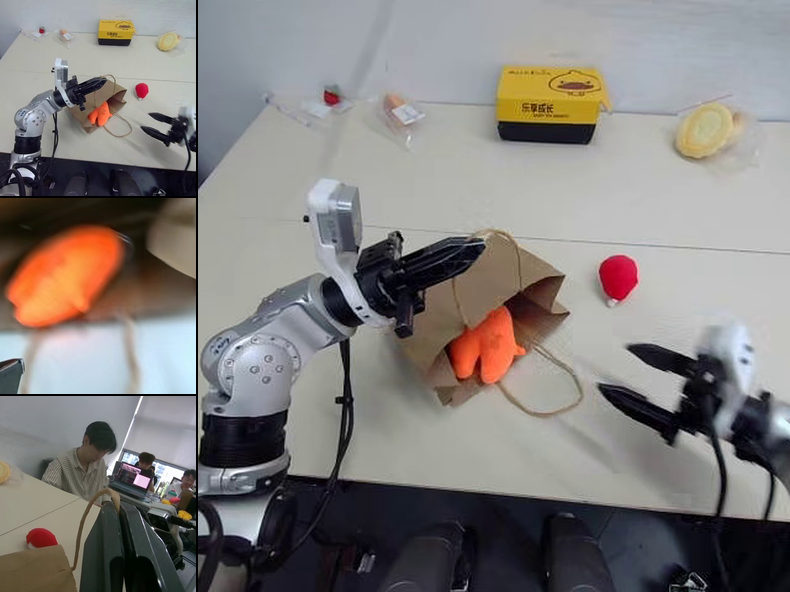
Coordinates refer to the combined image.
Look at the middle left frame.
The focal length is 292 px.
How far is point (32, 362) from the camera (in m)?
0.229
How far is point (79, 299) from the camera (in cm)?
22.8
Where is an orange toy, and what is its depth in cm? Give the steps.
Location: (65, 275)
Edge pixels: (20, 323), (108, 228)
Apparent size = sqrt((108 - 20)**2 + (323 - 228)**2) = 129 px
True size ~ 11.2 cm
Depth = focal length * true size / apparent size = 292 * 11.2 / 129 = 25.4 cm
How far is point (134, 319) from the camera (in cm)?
22.6
